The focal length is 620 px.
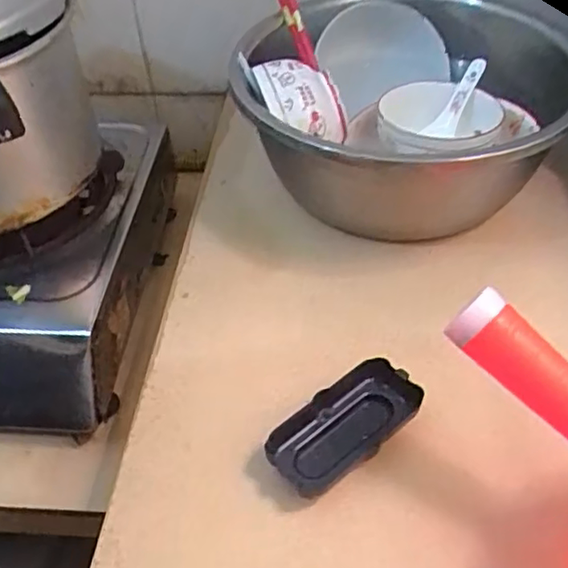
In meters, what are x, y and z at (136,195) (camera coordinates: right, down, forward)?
(-0.150, -0.090, 0.639)

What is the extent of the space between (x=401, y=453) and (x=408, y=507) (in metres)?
0.037

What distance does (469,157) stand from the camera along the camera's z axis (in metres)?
0.445

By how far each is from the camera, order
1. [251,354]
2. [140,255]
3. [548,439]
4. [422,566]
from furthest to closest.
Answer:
1. [140,255]
2. [251,354]
3. [548,439]
4. [422,566]

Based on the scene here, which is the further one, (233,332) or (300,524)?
(233,332)

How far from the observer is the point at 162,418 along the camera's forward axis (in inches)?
17.53

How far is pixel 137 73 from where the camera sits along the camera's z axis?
0.745 m

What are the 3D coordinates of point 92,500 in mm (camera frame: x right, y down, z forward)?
(-162, 183, 522)

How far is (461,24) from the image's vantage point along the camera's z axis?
0.619m

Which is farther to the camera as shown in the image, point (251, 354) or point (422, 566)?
point (251, 354)

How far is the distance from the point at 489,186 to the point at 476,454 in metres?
0.204

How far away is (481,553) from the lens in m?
0.371

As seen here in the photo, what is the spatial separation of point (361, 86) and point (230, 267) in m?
0.280

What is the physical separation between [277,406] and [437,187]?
0.667ft

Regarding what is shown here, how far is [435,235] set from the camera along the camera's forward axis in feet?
1.767

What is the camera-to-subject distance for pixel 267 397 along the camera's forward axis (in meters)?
0.455

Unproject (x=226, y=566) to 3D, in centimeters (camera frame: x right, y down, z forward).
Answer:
(-3.5, 17.2, 37.3)

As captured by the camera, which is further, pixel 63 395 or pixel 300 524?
pixel 63 395

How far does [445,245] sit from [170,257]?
1.080ft

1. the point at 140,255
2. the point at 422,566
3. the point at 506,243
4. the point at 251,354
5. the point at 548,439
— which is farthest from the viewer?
the point at 140,255

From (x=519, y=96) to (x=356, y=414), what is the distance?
0.376m

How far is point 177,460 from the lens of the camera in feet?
1.389

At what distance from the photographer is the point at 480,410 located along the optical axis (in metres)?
0.436
